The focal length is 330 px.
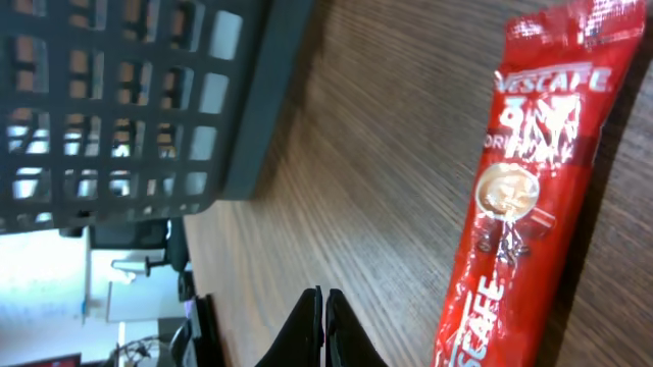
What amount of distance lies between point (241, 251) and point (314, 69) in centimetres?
17.9

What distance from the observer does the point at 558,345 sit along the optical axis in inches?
3.64

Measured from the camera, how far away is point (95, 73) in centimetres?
17.6

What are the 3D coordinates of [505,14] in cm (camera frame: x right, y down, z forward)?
(6.2, -5.8, 11.2)

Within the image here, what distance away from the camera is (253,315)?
0.273 meters

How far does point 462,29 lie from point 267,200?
184 millimetres

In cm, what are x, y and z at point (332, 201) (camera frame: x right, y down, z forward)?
(0.5, 1.1, 19.0)

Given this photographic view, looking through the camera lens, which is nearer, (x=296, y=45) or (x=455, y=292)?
(x=455, y=292)

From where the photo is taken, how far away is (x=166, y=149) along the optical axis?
0.222 m

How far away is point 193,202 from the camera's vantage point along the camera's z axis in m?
0.258

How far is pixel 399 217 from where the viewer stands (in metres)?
0.146

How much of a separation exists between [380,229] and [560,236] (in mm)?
78

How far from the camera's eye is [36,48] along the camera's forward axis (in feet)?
0.512

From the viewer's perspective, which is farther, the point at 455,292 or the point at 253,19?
the point at 253,19

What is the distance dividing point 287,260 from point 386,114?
0.411ft

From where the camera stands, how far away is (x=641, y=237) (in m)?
0.080

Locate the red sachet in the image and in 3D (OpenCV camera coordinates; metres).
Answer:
(520, 204), at (0.056, 0.006, 0.094)

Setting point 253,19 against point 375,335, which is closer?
point 375,335
